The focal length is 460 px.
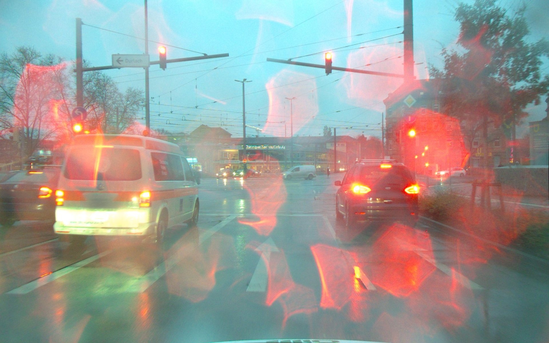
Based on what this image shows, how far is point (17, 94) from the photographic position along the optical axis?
58.2 feet

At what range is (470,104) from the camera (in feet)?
36.0

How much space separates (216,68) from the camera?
772 inches

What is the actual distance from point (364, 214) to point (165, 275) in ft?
18.1

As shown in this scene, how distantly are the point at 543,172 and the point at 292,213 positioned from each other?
13589mm

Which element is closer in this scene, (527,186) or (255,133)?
(527,186)

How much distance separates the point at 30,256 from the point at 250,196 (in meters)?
59.7

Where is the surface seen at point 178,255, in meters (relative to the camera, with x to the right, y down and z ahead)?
(-1.83, 1.51, 8.40)

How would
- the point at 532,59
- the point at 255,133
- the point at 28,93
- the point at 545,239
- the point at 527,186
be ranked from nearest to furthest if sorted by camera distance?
the point at 545,239 → the point at 532,59 → the point at 28,93 → the point at 527,186 → the point at 255,133

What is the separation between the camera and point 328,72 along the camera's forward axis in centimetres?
1945

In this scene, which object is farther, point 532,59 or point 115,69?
point 115,69

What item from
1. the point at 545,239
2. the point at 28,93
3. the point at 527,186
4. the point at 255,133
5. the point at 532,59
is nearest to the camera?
the point at 545,239

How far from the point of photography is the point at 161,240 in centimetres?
853

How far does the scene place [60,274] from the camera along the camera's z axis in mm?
8307

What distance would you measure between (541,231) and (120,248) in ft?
25.3

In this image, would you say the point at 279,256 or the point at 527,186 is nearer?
the point at 279,256

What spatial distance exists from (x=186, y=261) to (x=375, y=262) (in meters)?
5.35

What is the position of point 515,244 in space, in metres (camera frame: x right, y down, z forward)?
(4.63, 1.41, 9.03)

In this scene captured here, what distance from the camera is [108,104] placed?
747 inches

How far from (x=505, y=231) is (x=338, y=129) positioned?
11.2 m

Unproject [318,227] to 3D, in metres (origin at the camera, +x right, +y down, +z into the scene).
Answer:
(1.02, 1.43, 11.93)

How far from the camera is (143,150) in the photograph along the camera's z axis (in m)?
8.60

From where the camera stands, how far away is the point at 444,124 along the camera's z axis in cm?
1927
